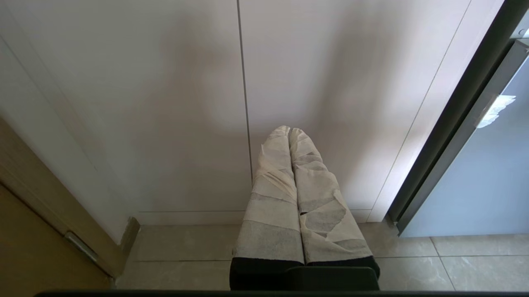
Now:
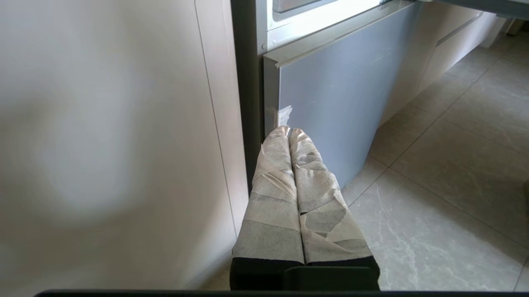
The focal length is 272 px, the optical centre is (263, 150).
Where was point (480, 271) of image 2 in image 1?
out of view
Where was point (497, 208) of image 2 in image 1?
out of view
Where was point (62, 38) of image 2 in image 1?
out of view
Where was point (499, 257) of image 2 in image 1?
out of view
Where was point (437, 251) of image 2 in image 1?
out of view
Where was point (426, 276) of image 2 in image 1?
out of view
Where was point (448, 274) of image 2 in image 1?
out of view
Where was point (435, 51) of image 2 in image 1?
out of view
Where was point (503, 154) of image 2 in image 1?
out of view
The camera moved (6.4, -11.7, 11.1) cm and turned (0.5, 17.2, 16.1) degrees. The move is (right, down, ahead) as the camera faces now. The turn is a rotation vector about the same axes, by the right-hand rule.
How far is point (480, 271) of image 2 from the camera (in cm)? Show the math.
Match in image 1: out of view, so can't triangulate
Depth by eye ≈ 99.4 cm
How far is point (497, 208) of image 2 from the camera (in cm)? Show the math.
Match in image 1: out of view, so can't triangulate
Depth by eye ≈ 118.2 cm
